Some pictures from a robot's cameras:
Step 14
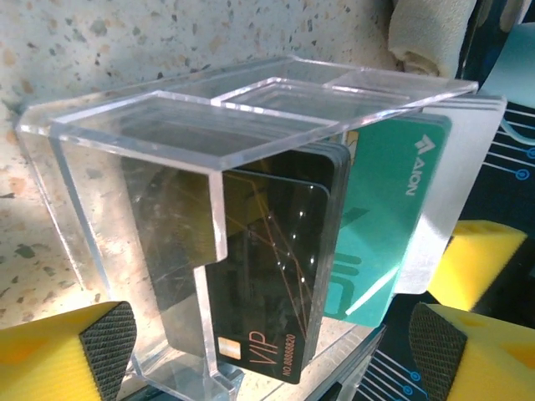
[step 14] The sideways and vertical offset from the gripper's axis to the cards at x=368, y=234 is 31 mm right and 14 mm up.
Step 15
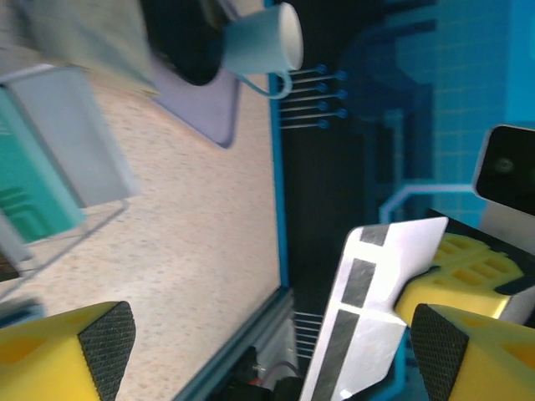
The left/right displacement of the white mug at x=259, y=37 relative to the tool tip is 19 mm left.
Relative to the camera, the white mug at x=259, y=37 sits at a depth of 425 mm.
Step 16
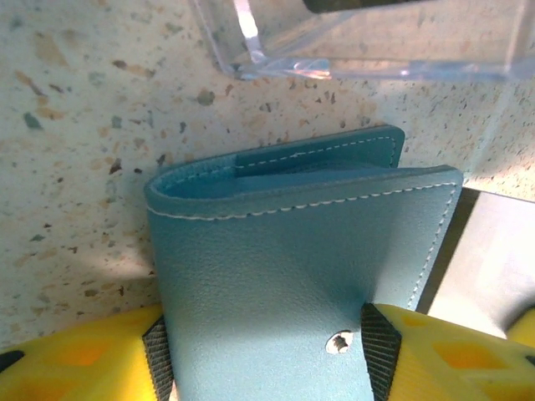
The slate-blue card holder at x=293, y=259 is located 31 mm from the end effector's fingertips.
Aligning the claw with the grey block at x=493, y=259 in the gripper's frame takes 59 mm right and 20 mm up.
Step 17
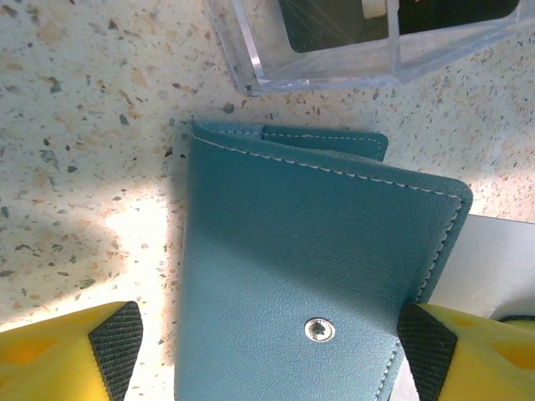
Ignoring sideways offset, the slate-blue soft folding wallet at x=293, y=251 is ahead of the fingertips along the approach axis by 8 mm.
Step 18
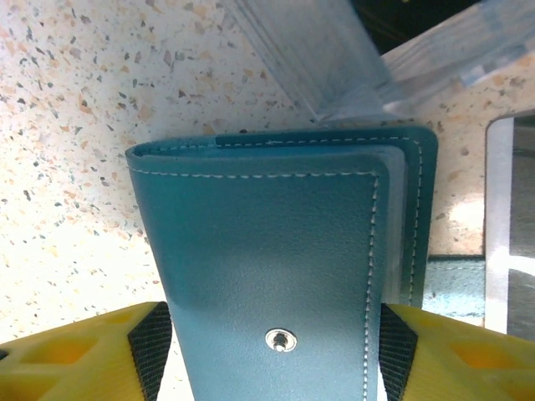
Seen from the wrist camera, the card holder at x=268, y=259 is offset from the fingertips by 1 mm left.
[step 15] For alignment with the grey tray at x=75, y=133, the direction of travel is left.
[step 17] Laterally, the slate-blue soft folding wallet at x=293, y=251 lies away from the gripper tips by 6 mm right.
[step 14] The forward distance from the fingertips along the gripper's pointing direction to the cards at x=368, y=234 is 23 mm.
